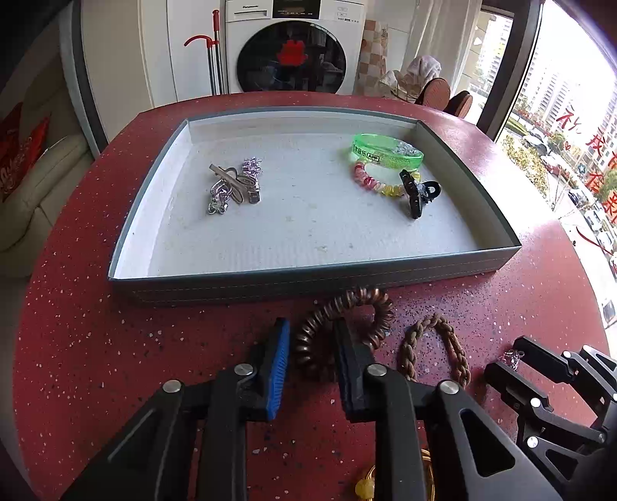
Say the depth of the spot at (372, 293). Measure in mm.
It's about 124 mm away.
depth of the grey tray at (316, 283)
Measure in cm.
The camera is 12.6 cm from the grey tray at (316, 283).
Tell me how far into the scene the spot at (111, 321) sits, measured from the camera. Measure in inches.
Maybe 4.6 in.
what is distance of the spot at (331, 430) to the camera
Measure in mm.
Roughly 101 mm.
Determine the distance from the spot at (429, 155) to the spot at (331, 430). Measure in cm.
About 29.1 cm apart.
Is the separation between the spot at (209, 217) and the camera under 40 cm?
Yes
